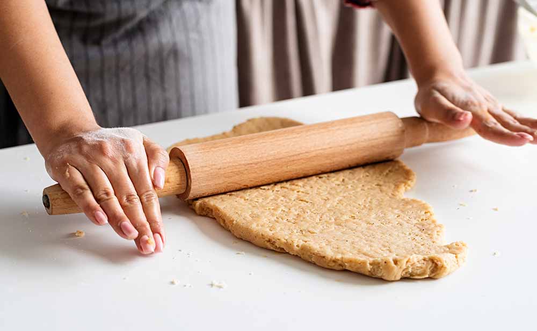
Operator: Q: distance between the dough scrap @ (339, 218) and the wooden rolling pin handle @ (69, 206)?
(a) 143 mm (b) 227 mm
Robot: b
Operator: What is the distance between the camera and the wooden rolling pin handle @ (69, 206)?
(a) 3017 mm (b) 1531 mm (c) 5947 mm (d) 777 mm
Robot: d
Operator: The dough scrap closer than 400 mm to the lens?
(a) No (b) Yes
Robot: a
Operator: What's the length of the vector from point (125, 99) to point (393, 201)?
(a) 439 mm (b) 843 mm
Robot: a
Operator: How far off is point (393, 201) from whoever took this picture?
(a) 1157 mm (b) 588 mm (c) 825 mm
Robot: c
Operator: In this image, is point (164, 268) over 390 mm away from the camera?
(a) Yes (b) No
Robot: a
